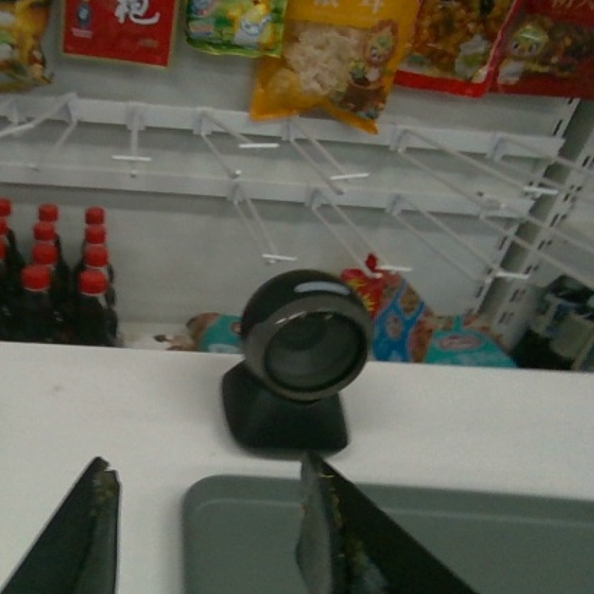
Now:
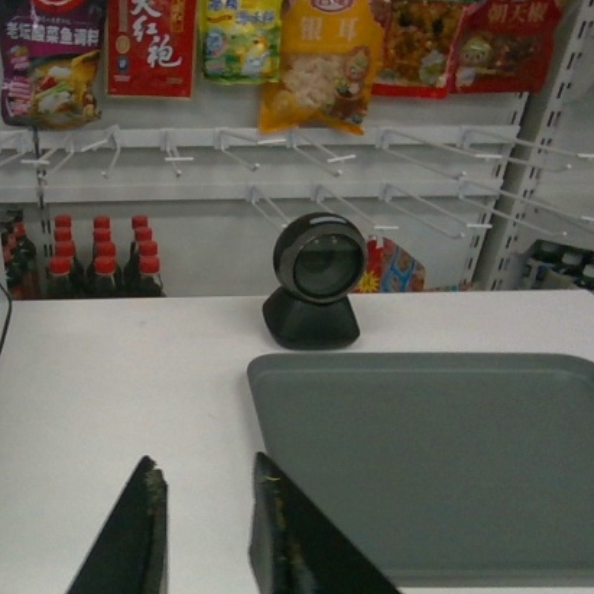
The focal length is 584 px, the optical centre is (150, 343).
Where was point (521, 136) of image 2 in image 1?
[562, 152]
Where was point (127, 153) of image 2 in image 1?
[86, 129]
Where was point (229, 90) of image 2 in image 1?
[216, 61]
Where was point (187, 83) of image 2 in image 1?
[164, 47]
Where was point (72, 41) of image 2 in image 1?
out of view
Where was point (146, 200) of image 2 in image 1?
[106, 188]
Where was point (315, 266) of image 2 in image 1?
[298, 341]
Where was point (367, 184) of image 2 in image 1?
[374, 192]
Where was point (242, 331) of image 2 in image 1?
[190, 416]
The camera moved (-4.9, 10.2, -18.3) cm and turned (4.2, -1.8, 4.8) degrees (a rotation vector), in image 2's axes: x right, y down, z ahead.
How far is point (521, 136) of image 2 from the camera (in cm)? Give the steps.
Match in image 1: (562, 152)
Lens distortion: small
Without the rotation = (562, 152) rotated by (-4.2, 1.8, -4.8) degrees = (564, 160)
Shift in x = 564 - 521 = 43 px
Pixels from centre = 564 - 150 = 414 px
Depth = (focal length * move right - pixels from centre * move ahead) / shift = (584 * (-4.9) - 414 * (-18.3)) / 43 = (-2861.6 - (-7576.2)) / 43 = 4714.6 / 43 = 109.6 cm
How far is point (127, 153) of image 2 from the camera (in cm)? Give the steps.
Match in image 1: (86, 129)
Lens distortion: small
Without the rotation = (86, 129) rotated by (-4.2, 1.8, -4.8) degrees = (90, 182)
Shift in x = 90 - 127 = -37 px
Pixels from centre = 90 - 150 = -60 px
Depth = (focal length * move right - pixels from centre * move ahead) / shift = (584 * (-4.9) - (-60) * (-18.3)) / (-37) = (-2861.6 - 1098) / (-37) = -3959.6 / (-37) = 107.0 cm
